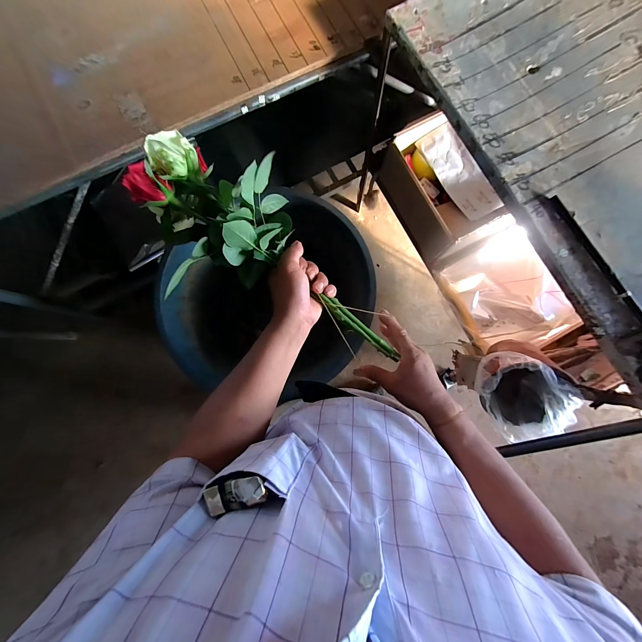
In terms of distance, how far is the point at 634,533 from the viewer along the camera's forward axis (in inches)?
47.25

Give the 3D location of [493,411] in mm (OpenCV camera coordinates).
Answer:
(435, 228, 705)

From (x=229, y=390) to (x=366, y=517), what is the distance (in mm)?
204

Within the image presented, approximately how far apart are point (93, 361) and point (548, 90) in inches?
75.64

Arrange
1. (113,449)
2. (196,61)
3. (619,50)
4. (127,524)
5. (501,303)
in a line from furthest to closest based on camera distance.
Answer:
(113,449)
(501,303)
(196,61)
(619,50)
(127,524)

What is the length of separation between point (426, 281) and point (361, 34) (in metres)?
0.917

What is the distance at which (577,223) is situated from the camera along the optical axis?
0.524 metres

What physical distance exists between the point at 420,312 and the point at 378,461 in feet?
3.750

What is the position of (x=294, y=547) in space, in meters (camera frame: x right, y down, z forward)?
(-0.018, 0.149, 0.184)

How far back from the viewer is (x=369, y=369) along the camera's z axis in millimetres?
416

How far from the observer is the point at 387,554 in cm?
19.7

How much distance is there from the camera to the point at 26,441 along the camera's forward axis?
119.7 cm

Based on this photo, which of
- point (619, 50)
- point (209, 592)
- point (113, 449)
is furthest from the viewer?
point (113, 449)

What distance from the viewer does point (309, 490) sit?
0.235 meters

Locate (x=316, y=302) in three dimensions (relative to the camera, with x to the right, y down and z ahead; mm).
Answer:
(-6, -26, 386)

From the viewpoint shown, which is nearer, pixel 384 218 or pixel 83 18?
pixel 83 18

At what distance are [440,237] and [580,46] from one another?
17.15 inches

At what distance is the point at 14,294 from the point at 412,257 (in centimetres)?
158.8

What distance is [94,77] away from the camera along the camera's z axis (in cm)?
65.6

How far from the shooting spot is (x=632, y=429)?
0.507 meters

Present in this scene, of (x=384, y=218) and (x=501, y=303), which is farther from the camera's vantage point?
(x=384, y=218)

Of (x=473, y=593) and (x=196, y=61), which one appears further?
(x=196, y=61)

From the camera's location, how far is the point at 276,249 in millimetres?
370
